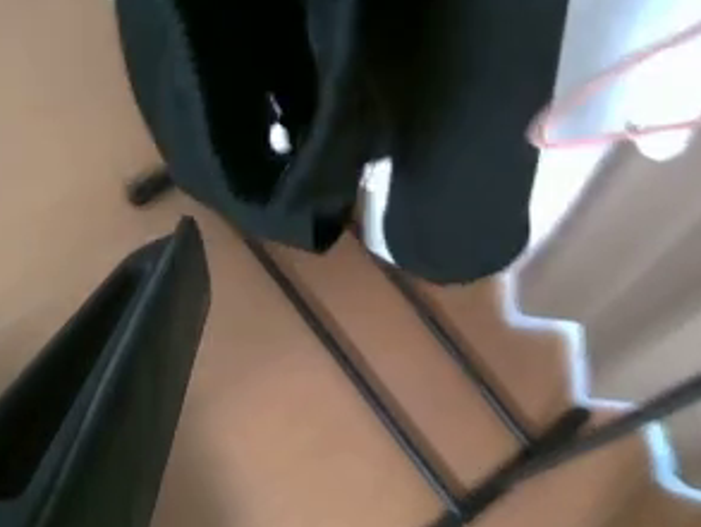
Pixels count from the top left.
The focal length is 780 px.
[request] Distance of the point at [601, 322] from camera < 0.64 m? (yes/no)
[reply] no
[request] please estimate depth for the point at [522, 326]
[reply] Relative to the camera, the point at [522, 326] sits at a depth of 1.36 m.
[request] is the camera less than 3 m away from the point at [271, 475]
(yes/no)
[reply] yes
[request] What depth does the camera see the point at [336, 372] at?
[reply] The point at [336, 372] has a depth from the camera of 1.30 m.
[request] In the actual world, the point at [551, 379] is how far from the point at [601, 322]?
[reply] A straight line from the point at [551, 379] to the point at [601, 322] would be 0.14 m long.
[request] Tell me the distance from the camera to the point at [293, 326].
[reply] The point at [293, 326] has a depth from the camera of 1.32 m.
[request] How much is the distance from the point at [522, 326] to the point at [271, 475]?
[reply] A string stretched from the point at [522, 326] to the point at [271, 475] would measure 0.50 m.
